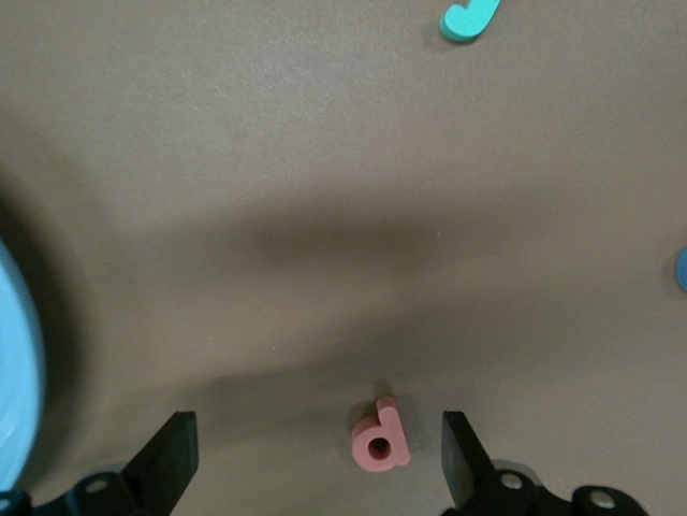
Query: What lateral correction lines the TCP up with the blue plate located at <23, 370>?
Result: Roughly 10.6 centimeters to the left for the blue plate located at <23, 370>.
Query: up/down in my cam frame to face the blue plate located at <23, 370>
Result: Nudge it up.
